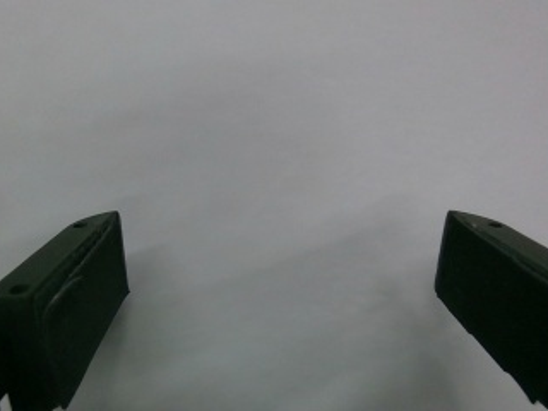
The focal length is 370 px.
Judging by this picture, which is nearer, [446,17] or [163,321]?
[163,321]

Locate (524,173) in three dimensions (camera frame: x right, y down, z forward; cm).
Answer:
(9.0, -1.1, 14.1)

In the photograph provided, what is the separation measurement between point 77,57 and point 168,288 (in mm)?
103

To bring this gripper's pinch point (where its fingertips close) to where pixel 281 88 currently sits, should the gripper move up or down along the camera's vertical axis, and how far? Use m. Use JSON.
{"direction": "up", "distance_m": 0.054}

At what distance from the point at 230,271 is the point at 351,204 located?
0.047 metres

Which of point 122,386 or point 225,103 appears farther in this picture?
point 225,103

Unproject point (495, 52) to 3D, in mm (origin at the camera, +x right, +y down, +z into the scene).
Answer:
(93, -65, 164)

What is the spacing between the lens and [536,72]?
16.2 cm

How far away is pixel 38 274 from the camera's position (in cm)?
6.2

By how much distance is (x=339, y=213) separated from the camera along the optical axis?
0.128 metres

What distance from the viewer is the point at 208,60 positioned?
149 millimetres

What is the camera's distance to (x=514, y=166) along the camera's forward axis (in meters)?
0.142

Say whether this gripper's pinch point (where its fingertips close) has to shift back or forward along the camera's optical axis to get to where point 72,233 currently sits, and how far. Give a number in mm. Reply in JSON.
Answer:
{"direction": "back", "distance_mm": 37}

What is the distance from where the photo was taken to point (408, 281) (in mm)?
121

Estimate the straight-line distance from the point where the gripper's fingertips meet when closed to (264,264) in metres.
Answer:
0.013

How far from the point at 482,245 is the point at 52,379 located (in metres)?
0.087

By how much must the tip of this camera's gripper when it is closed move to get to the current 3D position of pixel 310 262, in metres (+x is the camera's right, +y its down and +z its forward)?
(0.011, 0.011, 0.006)

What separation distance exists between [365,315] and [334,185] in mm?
44

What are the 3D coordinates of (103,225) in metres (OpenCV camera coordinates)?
(-0.039, 0.005, 0.082)

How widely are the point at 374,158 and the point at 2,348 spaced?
0.121 meters

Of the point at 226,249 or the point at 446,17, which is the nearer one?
the point at 226,249

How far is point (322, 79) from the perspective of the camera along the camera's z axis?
0.150 metres

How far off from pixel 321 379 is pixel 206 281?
4.4 centimetres

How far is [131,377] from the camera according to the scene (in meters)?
0.102

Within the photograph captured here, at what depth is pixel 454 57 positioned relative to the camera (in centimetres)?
16.1
